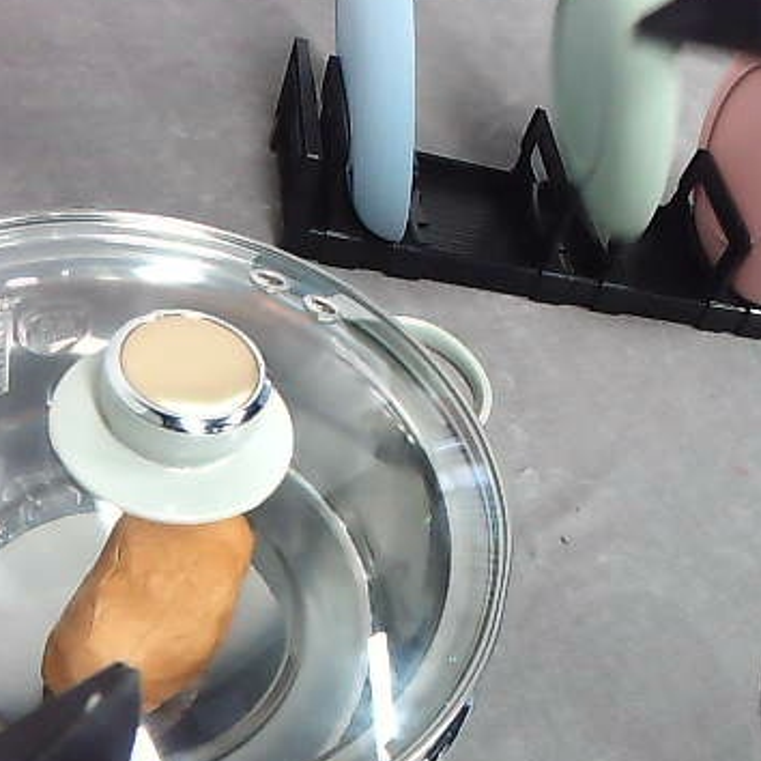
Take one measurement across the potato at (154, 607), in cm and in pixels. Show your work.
Physical size ≈ 5.1 cm
Edges: (91, 570), (218, 646)
Size in the image = sqrt((218 - 91)^2 + (646 - 570)^2) = 148 px
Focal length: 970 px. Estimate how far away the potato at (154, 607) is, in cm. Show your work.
Distance = focal length * physical size / size in the image = 970 * 5.1 / 148 = 33.4 cm
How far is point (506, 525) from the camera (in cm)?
36.4
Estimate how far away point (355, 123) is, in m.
0.533
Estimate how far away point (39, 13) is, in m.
0.683
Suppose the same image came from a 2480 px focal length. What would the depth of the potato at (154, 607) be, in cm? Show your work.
Distance = focal length * physical size / size in the image = 2480 * 5.1 / 148 = 85.5 cm
